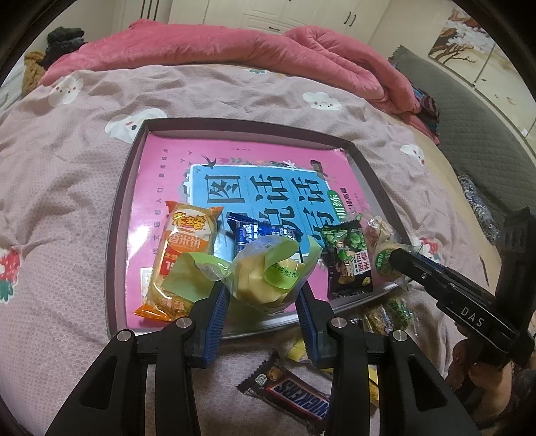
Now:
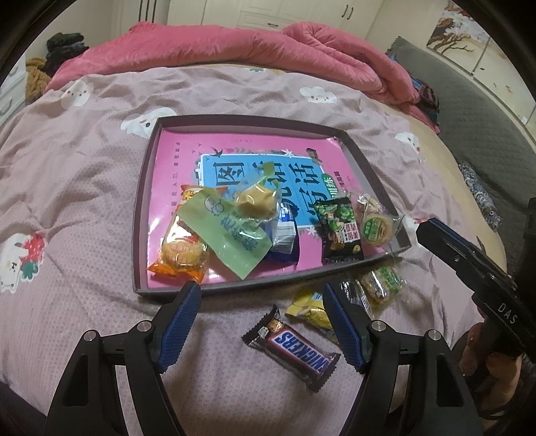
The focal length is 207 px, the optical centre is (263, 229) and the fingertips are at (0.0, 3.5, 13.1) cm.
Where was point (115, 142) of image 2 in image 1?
[95, 147]
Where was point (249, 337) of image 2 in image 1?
[244, 385]
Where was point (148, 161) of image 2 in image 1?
[129, 171]
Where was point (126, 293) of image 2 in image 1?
[102, 336]
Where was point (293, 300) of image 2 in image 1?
[294, 341]
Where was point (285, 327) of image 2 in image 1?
[286, 374]
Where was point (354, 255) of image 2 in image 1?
[363, 288]
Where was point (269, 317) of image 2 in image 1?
[268, 364]
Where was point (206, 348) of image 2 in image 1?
[198, 398]
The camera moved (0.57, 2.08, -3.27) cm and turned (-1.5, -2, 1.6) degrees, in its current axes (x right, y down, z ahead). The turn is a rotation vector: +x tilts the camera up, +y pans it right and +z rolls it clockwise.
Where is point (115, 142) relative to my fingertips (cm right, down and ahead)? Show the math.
In image 1: (95, 147)
Lens distortion: too large to triangulate
Depth ≈ 19.9 cm
Right of the camera ≈ -19.2 cm
Down from the camera ≈ -11.2 cm
Offset = (right, down, depth) − fingertips = (-19.2, -11.2, 19.9) − (0.0, 3.5, 13.1) = (-19.2, -14.7, 6.8) cm
Would the fingertips close on that exact spot? no
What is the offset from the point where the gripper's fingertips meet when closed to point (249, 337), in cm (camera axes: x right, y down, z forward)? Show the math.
In image 1: (244, 385)
Lens distortion: too large to triangulate
Depth ≈ 15.3 cm
Right of the camera ≈ -1.2 cm
Down from the camera ≈ 8.8 cm
Offset = (right, down, depth) − fingertips = (-1.2, 8.8, 15.3) − (0.0, 3.5, 13.1) = (-1.2, 5.3, 2.2) cm
Would the fingertips close on that exact spot? no
